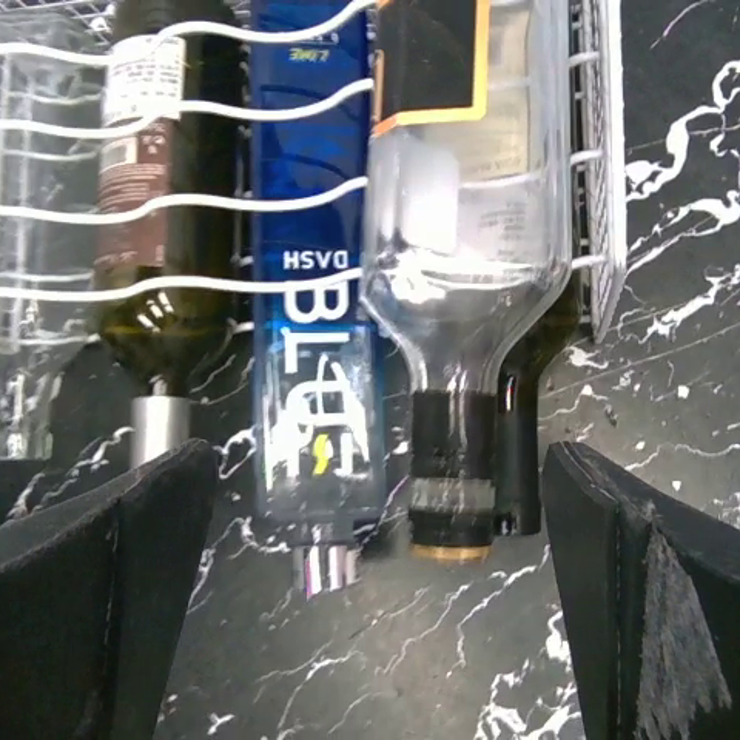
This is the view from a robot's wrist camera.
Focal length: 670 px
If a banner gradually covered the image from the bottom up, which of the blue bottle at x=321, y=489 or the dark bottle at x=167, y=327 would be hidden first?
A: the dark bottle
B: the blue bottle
B
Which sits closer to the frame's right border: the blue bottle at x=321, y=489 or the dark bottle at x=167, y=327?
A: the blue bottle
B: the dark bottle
A
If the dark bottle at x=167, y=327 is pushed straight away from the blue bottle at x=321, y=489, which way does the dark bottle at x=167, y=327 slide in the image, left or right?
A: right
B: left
B
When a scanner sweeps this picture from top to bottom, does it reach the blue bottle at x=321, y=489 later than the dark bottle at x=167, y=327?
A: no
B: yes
B
